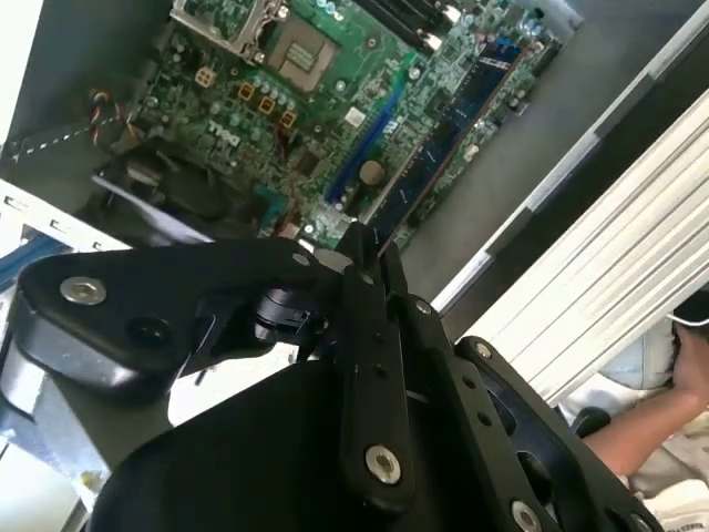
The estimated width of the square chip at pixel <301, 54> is 4.2 cm.
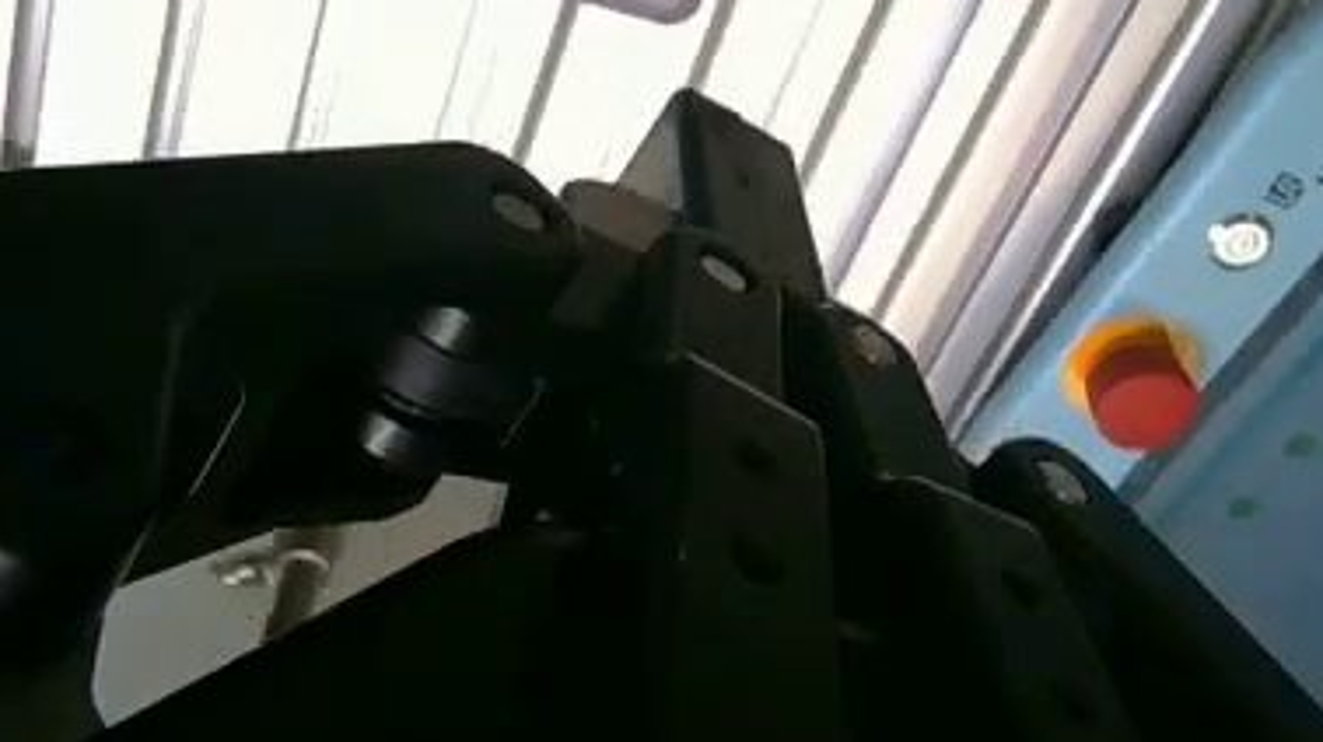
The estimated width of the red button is 2.8 cm.
